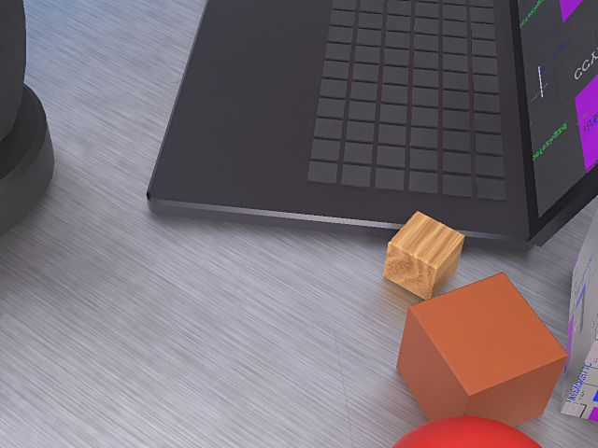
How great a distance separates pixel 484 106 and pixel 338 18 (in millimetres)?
125

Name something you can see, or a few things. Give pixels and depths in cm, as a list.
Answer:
- block (479, 354): 39.0 cm

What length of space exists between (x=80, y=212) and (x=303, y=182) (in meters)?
0.125

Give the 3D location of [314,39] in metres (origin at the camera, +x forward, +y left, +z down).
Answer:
(0.603, -0.010, -0.122)

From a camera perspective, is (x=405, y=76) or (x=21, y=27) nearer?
(x=21, y=27)

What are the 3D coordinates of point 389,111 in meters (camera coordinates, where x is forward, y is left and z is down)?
(0.554, -0.055, -0.068)

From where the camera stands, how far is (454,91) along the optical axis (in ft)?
1.875

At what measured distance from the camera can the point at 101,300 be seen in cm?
46.6

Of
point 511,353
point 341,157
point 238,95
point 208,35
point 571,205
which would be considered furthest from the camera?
point 208,35

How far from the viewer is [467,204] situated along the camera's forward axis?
1.654ft

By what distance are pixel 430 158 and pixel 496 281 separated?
128mm

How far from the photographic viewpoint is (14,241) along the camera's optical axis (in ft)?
1.609

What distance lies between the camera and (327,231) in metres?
0.500

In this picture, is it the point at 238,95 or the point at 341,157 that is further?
the point at 238,95

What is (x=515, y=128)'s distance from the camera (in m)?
0.549

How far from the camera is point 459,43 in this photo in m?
0.604

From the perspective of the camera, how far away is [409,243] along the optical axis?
0.461m

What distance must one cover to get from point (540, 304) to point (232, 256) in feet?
0.537
